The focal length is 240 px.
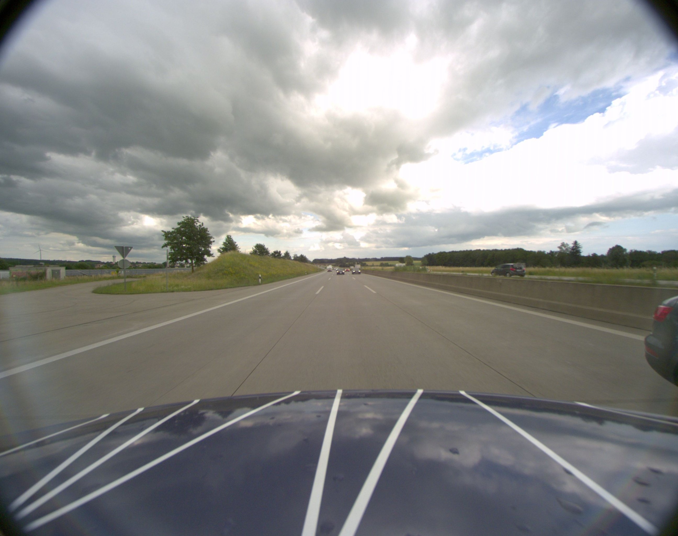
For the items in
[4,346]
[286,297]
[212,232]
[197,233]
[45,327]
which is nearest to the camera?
[4,346]

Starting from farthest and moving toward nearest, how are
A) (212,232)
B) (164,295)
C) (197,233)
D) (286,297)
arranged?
(212,232) > (197,233) > (164,295) > (286,297)

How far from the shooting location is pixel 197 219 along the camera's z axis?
40080 millimetres

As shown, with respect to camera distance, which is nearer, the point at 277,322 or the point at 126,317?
the point at 277,322

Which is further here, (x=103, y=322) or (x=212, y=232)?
(x=212, y=232)

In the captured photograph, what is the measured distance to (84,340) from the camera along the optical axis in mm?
6147

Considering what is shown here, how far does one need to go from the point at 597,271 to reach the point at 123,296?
46035 mm

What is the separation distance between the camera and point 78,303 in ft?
43.7

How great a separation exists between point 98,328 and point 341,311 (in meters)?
7.80

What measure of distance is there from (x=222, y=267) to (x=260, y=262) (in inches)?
693

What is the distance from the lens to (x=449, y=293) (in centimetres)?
1360

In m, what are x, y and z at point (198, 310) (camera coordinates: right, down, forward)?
(-6.08, 1.72, 10.19)

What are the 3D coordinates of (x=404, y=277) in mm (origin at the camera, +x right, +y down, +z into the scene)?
(6557, 659, 24214)

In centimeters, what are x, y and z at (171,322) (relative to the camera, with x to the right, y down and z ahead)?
(-570, 175, 803)

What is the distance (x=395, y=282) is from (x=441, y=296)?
11023 millimetres

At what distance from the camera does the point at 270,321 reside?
7748 millimetres

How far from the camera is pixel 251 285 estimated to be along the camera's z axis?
23.6 metres

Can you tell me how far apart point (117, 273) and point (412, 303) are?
58515 millimetres

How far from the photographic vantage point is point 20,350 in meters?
5.47

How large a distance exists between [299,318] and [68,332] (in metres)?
6.76

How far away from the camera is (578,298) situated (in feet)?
9.95

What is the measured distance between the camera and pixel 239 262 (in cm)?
3551
